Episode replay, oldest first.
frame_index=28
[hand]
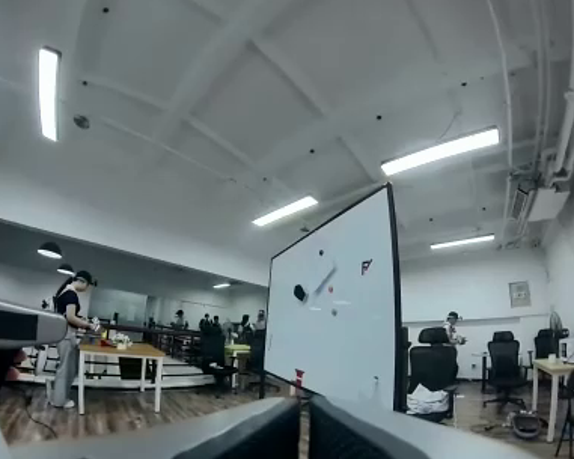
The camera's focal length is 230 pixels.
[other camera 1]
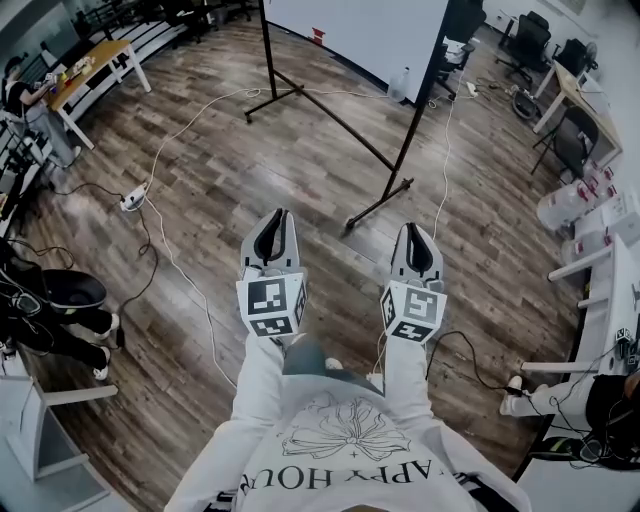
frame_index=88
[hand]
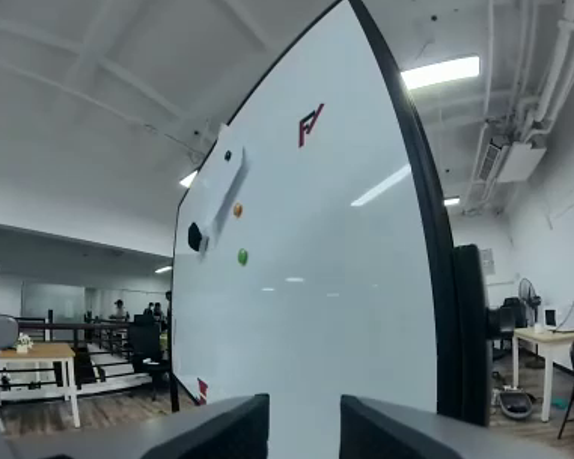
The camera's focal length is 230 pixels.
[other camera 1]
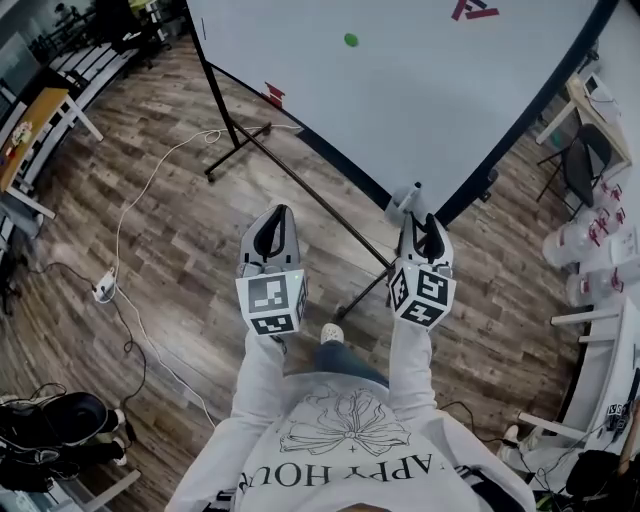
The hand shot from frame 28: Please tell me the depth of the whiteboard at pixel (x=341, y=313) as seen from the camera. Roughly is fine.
3ft.
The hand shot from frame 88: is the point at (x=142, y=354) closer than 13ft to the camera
Yes.
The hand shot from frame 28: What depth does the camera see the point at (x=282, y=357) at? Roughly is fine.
4ft.
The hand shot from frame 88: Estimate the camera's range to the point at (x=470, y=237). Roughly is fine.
14ft.
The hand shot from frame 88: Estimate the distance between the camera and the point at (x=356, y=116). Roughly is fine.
1ft.
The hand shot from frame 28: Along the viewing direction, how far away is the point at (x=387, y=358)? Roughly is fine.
2ft.
